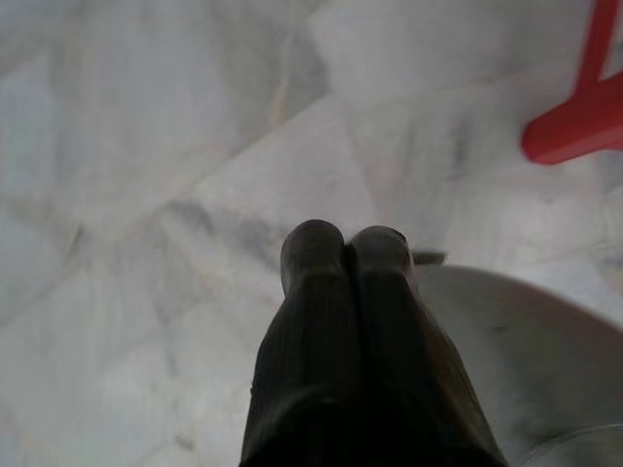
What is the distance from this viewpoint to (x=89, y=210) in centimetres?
65.5

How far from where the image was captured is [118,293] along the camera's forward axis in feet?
2.139

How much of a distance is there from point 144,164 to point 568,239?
70.3cm

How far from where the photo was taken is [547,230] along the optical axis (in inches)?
25.15

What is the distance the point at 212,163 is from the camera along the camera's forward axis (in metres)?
0.649

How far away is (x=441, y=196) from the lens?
64.0cm

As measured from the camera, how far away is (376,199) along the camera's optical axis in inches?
25.26

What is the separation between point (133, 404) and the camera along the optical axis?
65.0 centimetres

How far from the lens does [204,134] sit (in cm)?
65.0

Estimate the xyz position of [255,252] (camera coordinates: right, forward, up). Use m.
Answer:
(-0.091, 0.646, -0.030)

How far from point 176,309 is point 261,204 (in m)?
0.220

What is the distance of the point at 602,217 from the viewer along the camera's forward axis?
63.9cm

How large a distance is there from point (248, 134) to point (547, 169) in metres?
0.491

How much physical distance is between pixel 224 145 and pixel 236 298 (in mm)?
250

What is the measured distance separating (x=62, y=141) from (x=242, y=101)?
0.314 m

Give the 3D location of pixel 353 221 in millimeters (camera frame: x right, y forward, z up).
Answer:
(68, 642, 20)

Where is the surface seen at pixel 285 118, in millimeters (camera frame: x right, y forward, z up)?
(-42, 647, 188)

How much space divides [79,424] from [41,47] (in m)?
0.683
